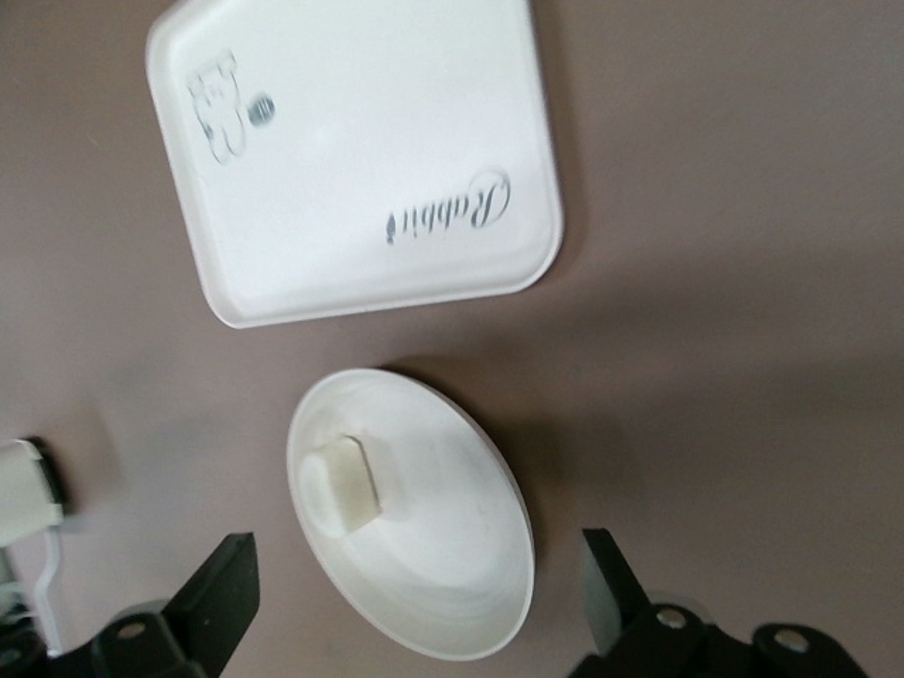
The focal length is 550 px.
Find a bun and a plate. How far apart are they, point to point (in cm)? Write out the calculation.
Bun: pixel (339, 483), depth: about 36.0 cm
Plate: pixel (438, 551), depth: about 36.5 cm
Gap across the image: about 8.0 cm
Depth gap = 36.5 - 36.0 = 0.5 cm
Total distance = sqrt(gap across the image^2 + depth gap^2) = sqrt(8.0^2 + 0.5^2) = 8.0 cm
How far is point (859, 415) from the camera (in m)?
0.214
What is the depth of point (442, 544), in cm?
36.1
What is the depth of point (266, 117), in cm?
35.8
